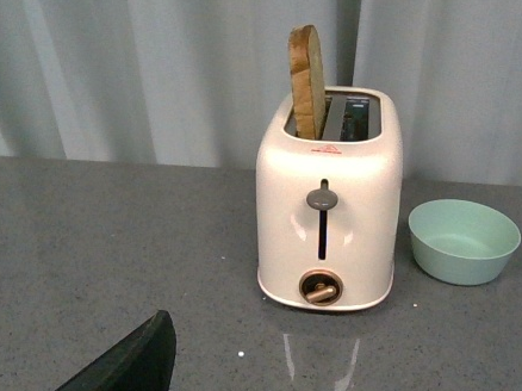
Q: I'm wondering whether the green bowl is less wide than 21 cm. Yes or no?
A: yes
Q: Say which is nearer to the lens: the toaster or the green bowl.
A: the toaster
